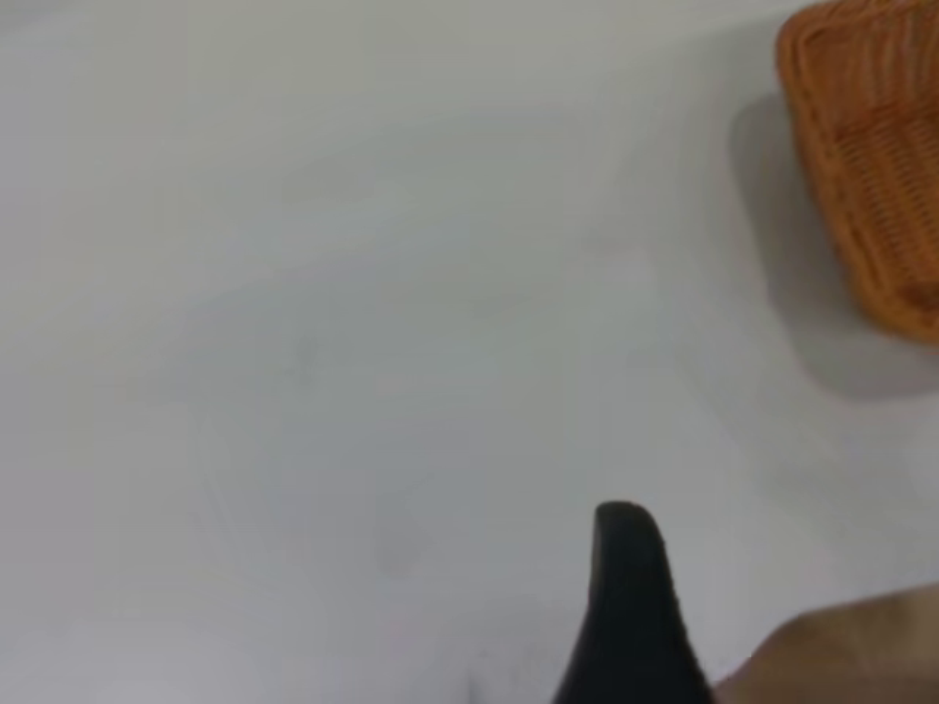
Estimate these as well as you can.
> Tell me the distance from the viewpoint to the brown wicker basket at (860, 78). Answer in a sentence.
In camera coordinates, the brown wicker basket at (860, 78) has a depth of 51.6 cm.
